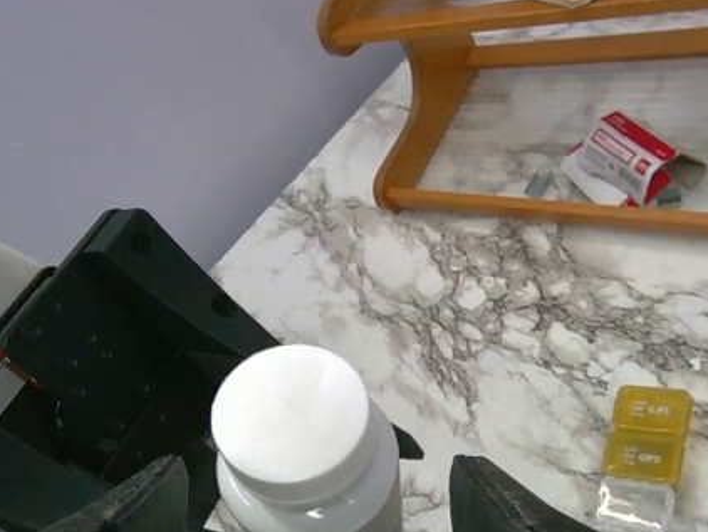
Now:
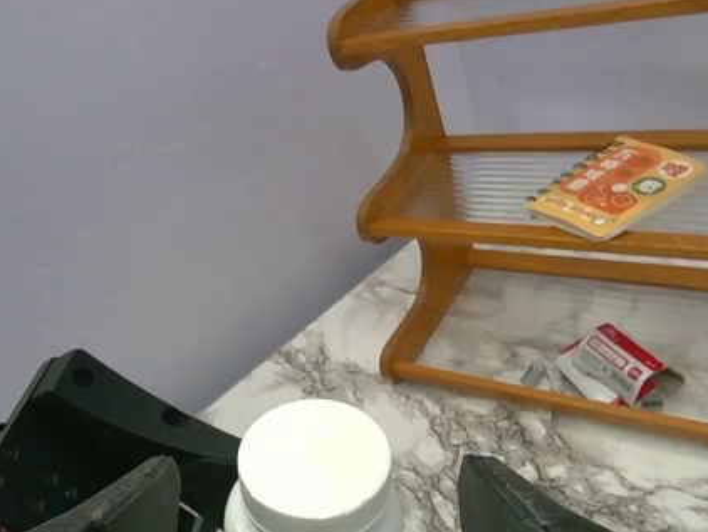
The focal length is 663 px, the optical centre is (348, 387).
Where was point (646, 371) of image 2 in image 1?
[655, 162]
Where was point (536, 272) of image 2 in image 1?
[547, 64]
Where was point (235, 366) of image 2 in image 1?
[242, 217]
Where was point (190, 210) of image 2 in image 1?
[157, 51]
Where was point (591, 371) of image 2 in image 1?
[598, 171]
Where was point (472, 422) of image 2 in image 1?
[473, 244]
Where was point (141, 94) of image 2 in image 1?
out of view
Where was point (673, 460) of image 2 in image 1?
[688, 262]
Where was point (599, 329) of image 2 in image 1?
[605, 120]
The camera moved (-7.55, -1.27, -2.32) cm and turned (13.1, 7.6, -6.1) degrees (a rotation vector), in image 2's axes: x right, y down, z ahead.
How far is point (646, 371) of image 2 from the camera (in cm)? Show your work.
Same point in image 1: (655, 162)
Lens distortion: small
Without the rotation = (655, 162) rotated by (-13.1, -7.6, 6.1) degrees = (555, 354)
Disparity in x = 555 − 646 = -91 px
Pixels from centre = 555 − 348 = 207 px
Depth = (focal length × move right − pixels from centre × move ahead) ÷ disparity = (663 × (-7.55) − 207 × (-2.32)) ÷ (-91) = (-5005.65 − (-480.24)) ÷ (-91) = -4525.41 ÷ (-91) = 49.7 cm
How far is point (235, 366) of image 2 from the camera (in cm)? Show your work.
Same point in image 1: (242, 217)
Lens distortion: small
Without the rotation = (242, 217) rotated by (-13.1, -7.6, 6.1) degrees = (165, 355)
Disparity in x = 165 − 235 = -70 px
Pixels from centre = 165 − 348 = -183 px
Depth = (focal length × move right − pixels from centre × move ahead) ÷ disparity = (663 × (-7.55) − (-183) × (-2.32)) ÷ (-70) = (-5005.65 − 424.56) ÷ (-70) = -5430.21 ÷ (-70) = 77.6 cm
